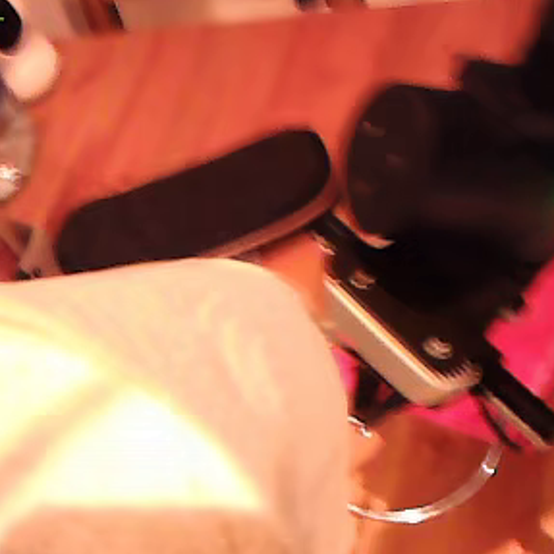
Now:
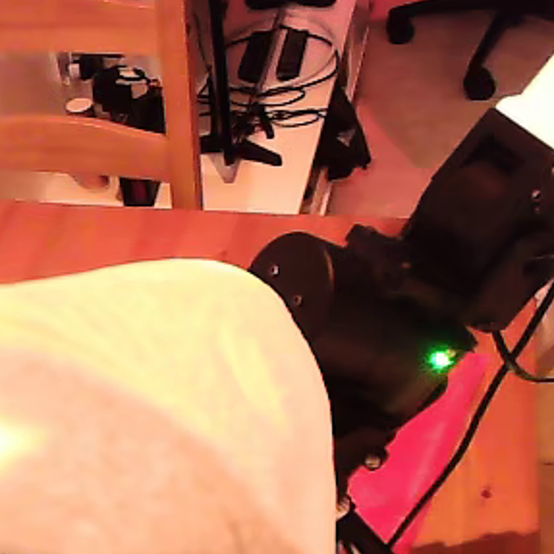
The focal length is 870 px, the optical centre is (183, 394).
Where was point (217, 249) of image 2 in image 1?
[370, 53]
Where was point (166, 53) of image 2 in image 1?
out of view
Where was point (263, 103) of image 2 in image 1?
out of view
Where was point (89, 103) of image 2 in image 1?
out of view
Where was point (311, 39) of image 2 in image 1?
out of view
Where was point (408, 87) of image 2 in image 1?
out of view
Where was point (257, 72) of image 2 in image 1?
out of view
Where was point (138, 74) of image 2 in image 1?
out of view
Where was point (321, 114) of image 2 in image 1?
out of view
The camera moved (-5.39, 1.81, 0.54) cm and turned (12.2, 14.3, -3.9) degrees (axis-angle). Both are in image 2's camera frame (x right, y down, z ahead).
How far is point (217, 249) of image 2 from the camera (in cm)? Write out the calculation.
Match in image 1: (370, 53)
Lens distortion: small
Without the rotation = (370, 53) rotated by (-12.2, -14.3, 3.9) degrees = (160, 264)
Parallax in x = 160 - 217 = -57 px
Pixels from centre = 160 - 183 = -23 px
Depth = (focal length * move right - pixels from centre * move ahead) / parallax = (870 * (-5.39) - (-23) * 0.54) / (-57) = (-4689.3 - (-12.42)) / (-57) = -4676.88 / (-57) = 82.1 cm
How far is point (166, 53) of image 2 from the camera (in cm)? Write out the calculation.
Match in image 1: out of view, so can't triangulate
Depth by eye ≈ 90.5 cm
